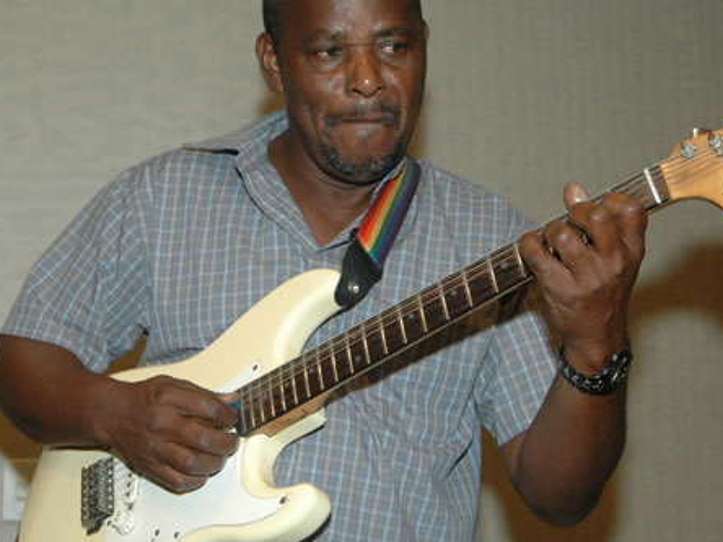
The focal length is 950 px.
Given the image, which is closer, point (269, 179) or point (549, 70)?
point (269, 179)

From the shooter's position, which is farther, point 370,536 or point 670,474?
point 670,474

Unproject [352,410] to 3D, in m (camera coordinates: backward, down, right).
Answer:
(-1.42, 0.21, -0.01)

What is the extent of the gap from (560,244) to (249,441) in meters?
0.53

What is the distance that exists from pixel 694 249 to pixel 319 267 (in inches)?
57.2

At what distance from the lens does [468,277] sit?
1.23 metres

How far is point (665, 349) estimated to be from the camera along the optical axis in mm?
2537

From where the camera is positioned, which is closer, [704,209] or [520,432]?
[520,432]

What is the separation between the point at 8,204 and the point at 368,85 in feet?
3.75

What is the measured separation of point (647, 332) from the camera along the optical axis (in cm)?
252

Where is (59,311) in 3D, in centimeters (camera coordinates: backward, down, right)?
(-150, 6, -48)

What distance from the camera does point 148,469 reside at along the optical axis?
1320mm

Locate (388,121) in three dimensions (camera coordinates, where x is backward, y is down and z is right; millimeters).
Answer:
(-1452, -229, 41)

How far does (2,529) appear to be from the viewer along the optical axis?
84.7 inches

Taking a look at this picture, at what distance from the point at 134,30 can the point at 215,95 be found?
0.80 ft

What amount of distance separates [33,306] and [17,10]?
1014 millimetres

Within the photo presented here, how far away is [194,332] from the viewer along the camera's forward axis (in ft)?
4.83

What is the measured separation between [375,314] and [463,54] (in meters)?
1.24

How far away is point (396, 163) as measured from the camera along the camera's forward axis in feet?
4.90

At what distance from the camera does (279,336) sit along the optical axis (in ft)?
4.46

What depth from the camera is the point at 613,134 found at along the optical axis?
254cm
